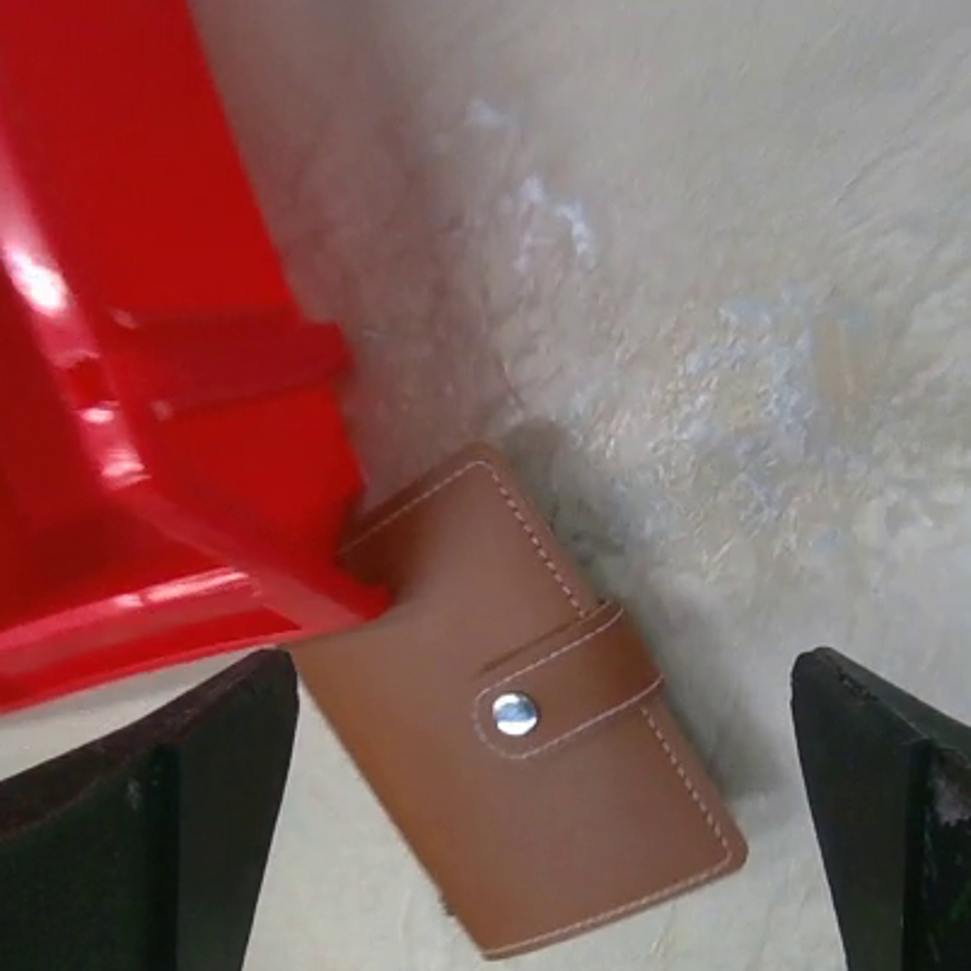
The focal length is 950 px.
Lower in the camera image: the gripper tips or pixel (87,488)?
the gripper tips

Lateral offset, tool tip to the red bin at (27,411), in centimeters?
13.2 left

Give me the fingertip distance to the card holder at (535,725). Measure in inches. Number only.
2.0

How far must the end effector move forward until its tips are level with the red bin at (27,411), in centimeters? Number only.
10.0

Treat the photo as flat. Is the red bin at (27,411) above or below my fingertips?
above

